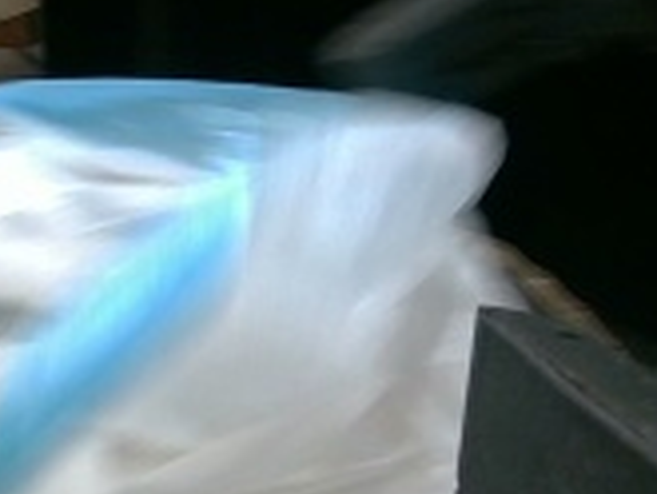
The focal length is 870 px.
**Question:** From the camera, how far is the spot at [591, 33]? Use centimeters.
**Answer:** around 20.1 centimeters

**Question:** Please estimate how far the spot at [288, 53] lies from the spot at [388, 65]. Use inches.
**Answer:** around 47.0 inches

